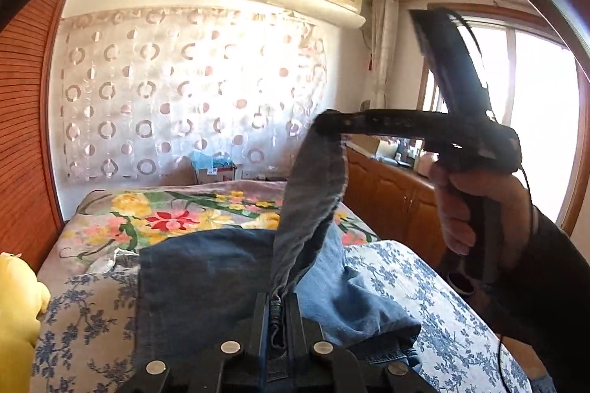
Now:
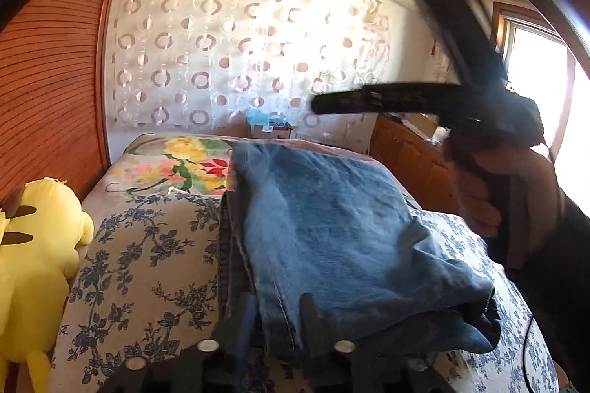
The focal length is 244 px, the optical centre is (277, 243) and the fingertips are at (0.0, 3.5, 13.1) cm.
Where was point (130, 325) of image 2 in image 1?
out of view
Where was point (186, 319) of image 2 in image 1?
[112, 388]
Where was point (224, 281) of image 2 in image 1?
[138, 355]
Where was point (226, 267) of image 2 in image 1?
[140, 342]
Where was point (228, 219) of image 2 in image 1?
[142, 297]
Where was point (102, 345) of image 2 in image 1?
out of view
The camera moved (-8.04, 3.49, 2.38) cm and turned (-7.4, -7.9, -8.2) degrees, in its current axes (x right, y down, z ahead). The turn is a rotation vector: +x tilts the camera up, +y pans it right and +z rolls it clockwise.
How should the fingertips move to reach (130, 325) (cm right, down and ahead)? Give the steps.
In image 1: out of view, so can't triangulate
Depth by eye ~ 16.2 cm
Right of the camera ~ -11.9 cm
Down from the camera ~ 6.6 cm
From the fingertips = (right, down, depth) - fingertips = (-11.9, 6.6, 16.2) - (0.0, 3.5, 13.1) = (-11.9, 3.1, 3.1) cm
Is that point where the fingertips would close? no
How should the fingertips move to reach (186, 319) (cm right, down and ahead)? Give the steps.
In image 1: (112, 388)
Lens distortion: too large to triangulate
Depth by eye ~ 17.9 cm
Right of the camera ~ -7.4 cm
Down from the camera ~ 6.1 cm
From the fingertips = (right, down, depth) - fingertips = (-7.4, 6.1, 17.9) - (0.0, 3.5, 13.1) = (-7.4, 2.6, 4.8) cm
Is that point where the fingertips would close? no
